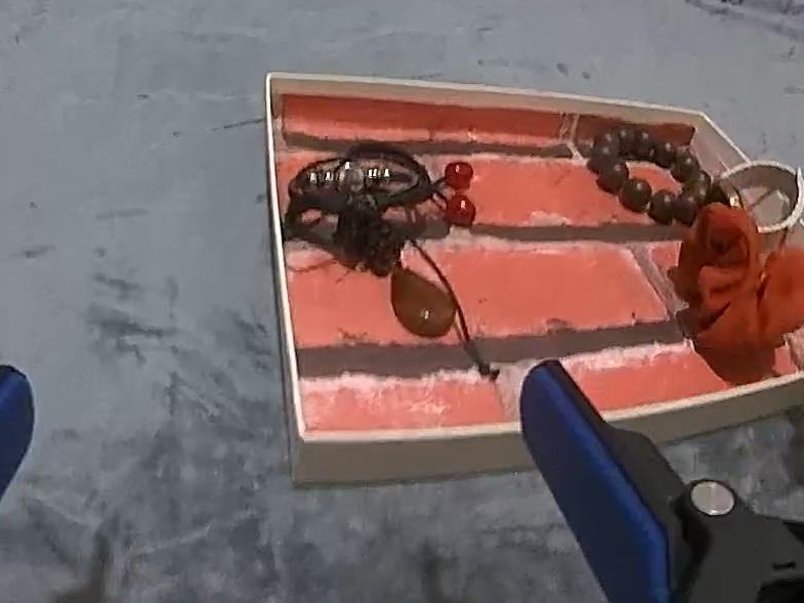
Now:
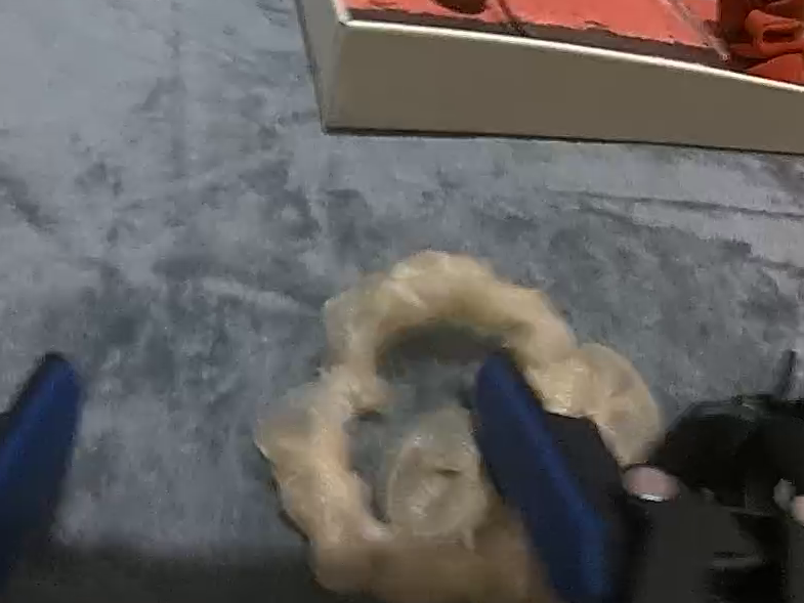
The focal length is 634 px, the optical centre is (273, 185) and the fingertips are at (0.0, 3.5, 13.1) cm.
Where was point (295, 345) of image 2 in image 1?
out of view
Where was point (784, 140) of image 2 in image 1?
[723, 421]
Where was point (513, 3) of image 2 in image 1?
[476, 318]
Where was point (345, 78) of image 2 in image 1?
[306, 463]
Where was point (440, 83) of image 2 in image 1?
[386, 462]
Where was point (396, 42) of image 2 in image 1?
[347, 446]
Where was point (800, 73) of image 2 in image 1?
[752, 311]
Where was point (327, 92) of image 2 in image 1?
[294, 463]
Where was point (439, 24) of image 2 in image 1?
[400, 375]
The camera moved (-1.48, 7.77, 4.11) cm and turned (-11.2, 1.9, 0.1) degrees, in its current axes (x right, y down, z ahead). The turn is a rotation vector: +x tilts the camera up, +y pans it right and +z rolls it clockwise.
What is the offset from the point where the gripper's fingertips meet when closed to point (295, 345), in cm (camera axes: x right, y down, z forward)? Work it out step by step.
Same point in image 1: out of view, so can't triangulate
Estimated depth ≈ 13.1 cm
Right of the camera = (x − centre x) × depth / focal length = (295 − 273) × 13.1 / 634 = 0.5 cm
Down from the camera = (y − centre y) × depth / focal length = (345 − 185) × 13.1 / 634 = 3.3 cm
From the fingertips = (right, down, depth) − fingertips = (0.5, 3.3, 13.1) − (0.0, 3.5, 13.1) = (0.5, -0.2, 0.0) cm
Would the fingertips close on that exact spot? yes
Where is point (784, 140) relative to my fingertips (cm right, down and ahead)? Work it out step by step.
Same point in image 1: (723, 421)
Lens distortion: too large to triangulate
Estimated depth ≈ 18.7 cm
Right of the camera ≈ 19.9 cm
Down from the camera ≈ -1.8 cm
From the fingertips = (right, down, depth) − fingertips = (19.9, -1.8, 18.7) − (0.0, 3.5, 13.1) = (19.9, -5.3, 5.6) cm
Would the fingertips close on that exact spot? no
